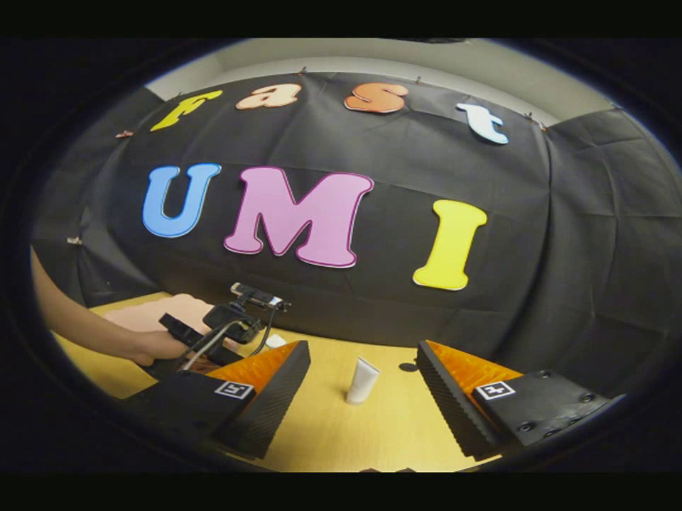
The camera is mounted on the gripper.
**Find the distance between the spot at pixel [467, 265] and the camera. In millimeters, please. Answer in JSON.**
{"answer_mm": 543}

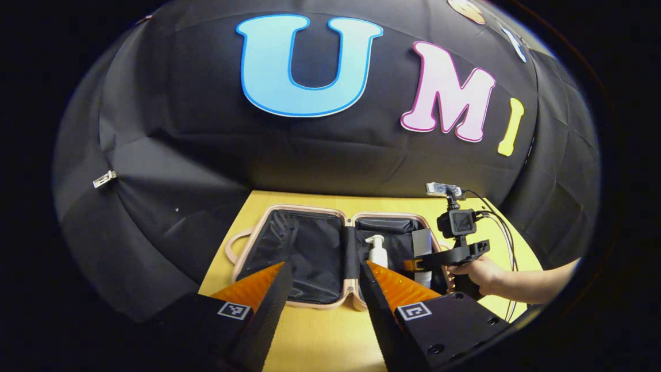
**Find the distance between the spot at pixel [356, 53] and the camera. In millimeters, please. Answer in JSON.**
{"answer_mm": 296}

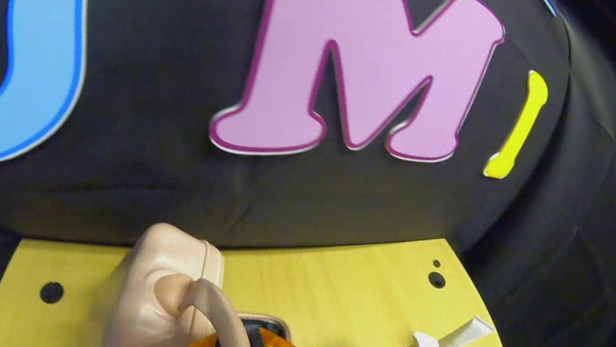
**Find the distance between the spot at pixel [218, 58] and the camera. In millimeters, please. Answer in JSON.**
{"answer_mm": 210}

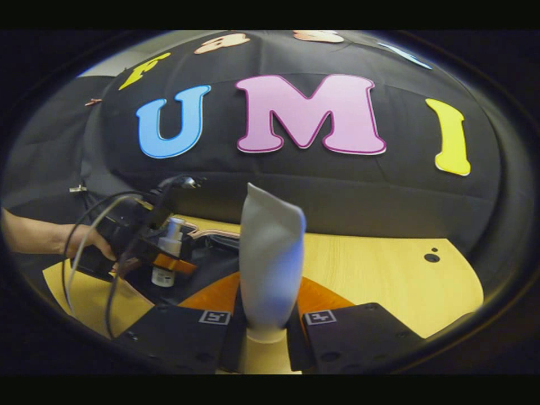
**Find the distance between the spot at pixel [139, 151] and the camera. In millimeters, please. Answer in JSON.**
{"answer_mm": 468}

